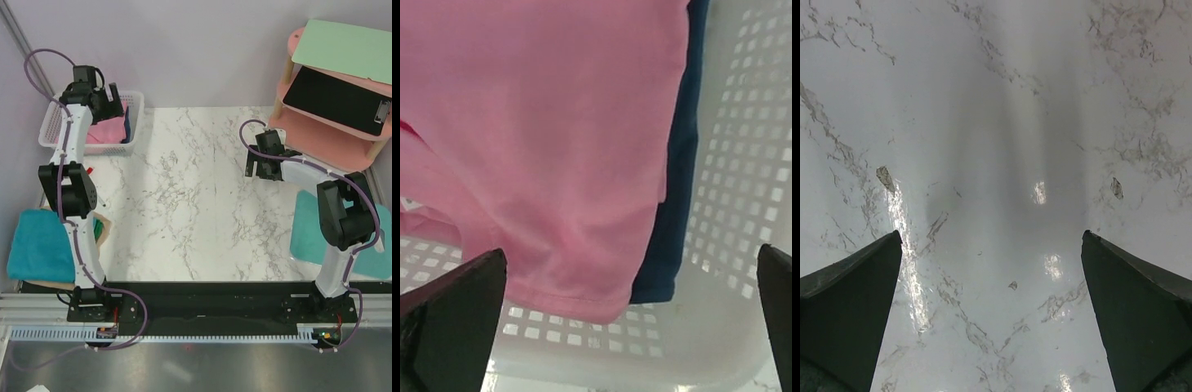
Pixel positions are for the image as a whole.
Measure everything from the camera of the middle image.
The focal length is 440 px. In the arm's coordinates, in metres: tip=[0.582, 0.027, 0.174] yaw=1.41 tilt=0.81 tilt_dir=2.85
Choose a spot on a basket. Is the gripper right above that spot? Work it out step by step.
Basket: pixel (775, 134)
Going straight down, the gripper lands at: (611, 224)
Offset right in the picture ≈ 0.084 m
Offset up in the picture ≈ 0.047 m
Picture right, in the arm's axes = (cos(yaw), sin(yaw)) = (cos(1.41), sin(1.41)) = (0.160, 0.987)
Picture up, in the arm's axes = (-sin(yaw), cos(yaw)) = (-0.987, 0.160)
Move = offset right × picture right + offset up × picture up = 0.084 × (0.160, 0.987) + 0.047 × (-0.987, 0.160) = (-0.033, 0.090) m
Target = tip + move = (0.582, 0.027) + (-0.033, 0.090) = (0.549, 0.117) m
Distance to move = √((-0.033)² + 0.090²) = 0.096 m
Lined up (within 0.02 m)? 0.096 ≥ 0.02, so no
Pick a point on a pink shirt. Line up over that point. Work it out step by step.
Pink shirt: pixel (495, 99)
Going straight down, the gripper lands at: (611, 224)
Offset right in the picture ≈ -0.059 m
Offset up in the picture ≈ 0.066 m
Picture right, in the arm's axes = (cos(yaw), sin(yaw)) = (cos(1.41), sin(1.41)) = (0.160, 0.987)
Picture up, in the arm's axes = (-sin(yaw), cos(yaw)) = (-0.987, 0.160)
Move = offset right × picture right + offset up × picture up = -0.059 × (0.160, 0.987) + 0.066 × (-0.987, 0.160) = (-0.075, -0.048) m
Target = tip + move = (0.582, 0.027) + (-0.075, -0.048) = (0.507, -0.021) m
Distance to move = √((-0.075)² + (-0.048)²) = 0.089 m
Already lined up (within 0.02 m)? 0.089 ≥ 0.02, so no
